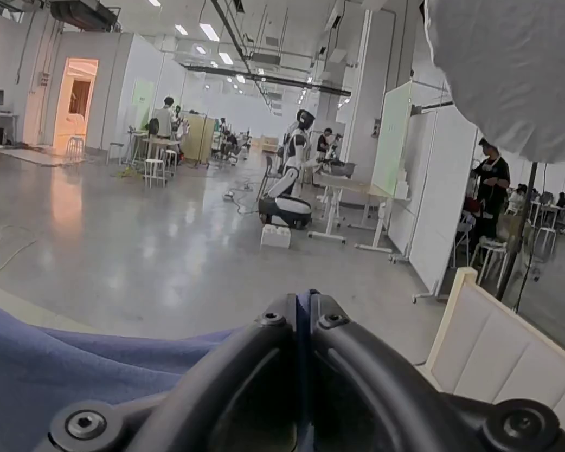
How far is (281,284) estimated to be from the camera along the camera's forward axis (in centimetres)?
259.1

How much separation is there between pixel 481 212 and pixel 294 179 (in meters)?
2.378

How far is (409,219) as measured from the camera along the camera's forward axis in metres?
3.420

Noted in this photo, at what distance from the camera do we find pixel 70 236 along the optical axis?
2.587m

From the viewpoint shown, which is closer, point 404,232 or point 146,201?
point 404,232

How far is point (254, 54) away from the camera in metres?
6.416

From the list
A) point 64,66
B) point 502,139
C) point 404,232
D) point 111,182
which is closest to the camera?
point 502,139

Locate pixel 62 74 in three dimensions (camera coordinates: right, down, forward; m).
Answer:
(-5.321, -3.243, 5.462)

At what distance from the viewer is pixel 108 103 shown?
5.771 metres

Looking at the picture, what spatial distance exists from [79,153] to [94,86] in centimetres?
154.7

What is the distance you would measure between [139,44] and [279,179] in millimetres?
5000

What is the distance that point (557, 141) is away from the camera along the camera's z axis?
64.4cm

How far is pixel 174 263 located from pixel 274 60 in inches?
221.96

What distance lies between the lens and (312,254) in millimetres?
3326

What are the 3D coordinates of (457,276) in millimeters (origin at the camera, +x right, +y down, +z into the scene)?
(554, 183, 883)

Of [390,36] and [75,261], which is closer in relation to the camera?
[75,261]

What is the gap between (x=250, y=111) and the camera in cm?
664.1

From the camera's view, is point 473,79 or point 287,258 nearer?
point 473,79

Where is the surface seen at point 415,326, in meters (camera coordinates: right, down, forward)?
(0.962, 0.781, 2.100)

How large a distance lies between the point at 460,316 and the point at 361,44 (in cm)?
589.9

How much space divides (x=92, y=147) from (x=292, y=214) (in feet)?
16.726

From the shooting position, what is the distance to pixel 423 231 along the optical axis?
2926mm

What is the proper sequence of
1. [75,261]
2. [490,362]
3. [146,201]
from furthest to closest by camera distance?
[146,201] > [75,261] > [490,362]
